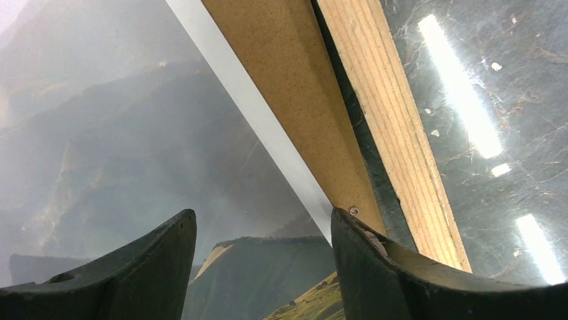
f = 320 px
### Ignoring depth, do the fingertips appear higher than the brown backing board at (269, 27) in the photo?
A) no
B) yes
A) no

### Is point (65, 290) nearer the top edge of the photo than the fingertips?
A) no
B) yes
A) no

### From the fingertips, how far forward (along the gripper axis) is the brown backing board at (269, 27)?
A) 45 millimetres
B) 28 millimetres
A) 45 millimetres

